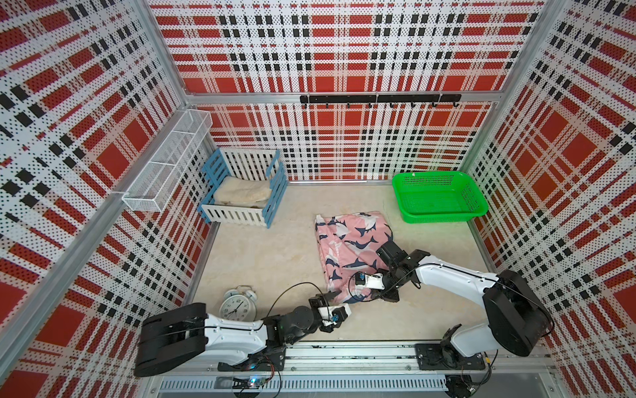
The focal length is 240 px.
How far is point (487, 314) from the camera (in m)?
0.458
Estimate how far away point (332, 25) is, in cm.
75.3
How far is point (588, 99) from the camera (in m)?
0.630
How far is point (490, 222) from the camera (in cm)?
103.1
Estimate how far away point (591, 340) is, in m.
0.629
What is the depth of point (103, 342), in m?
0.602
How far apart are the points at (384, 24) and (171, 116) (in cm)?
77.7
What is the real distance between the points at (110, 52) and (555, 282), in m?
1.397
